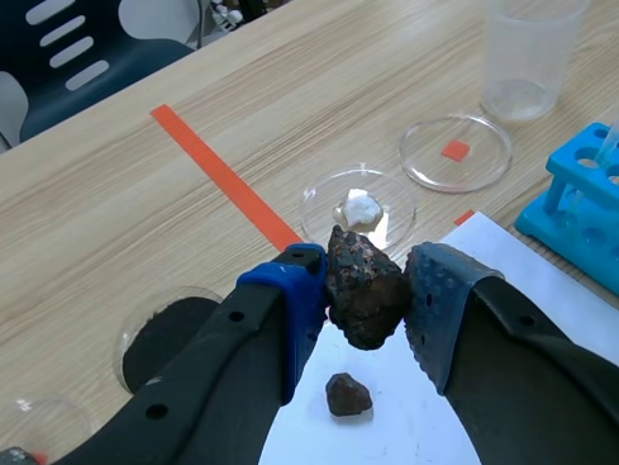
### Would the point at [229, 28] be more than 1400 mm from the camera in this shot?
Yes.

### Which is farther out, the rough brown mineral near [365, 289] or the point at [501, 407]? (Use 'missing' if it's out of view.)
The rough brown mineral near [365, 289].

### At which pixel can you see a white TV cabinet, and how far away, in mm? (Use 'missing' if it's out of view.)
missing

